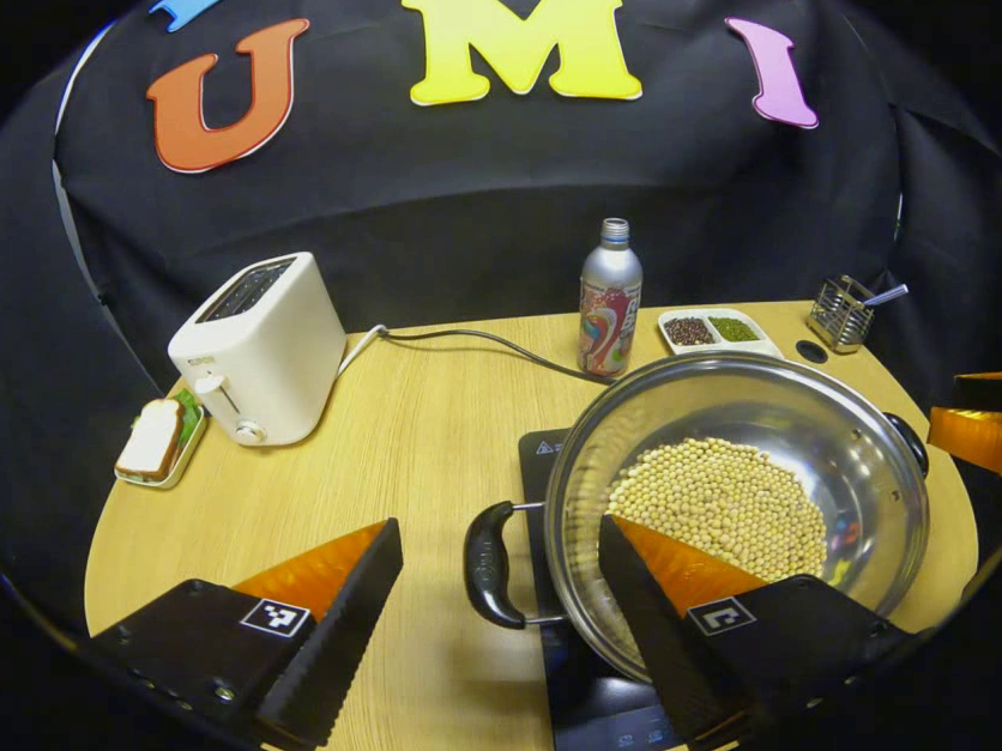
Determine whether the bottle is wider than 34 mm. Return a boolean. True
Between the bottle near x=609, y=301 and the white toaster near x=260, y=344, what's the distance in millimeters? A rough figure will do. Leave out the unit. 324
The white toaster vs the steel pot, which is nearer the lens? steel pot
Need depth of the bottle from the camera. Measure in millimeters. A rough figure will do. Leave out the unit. 345
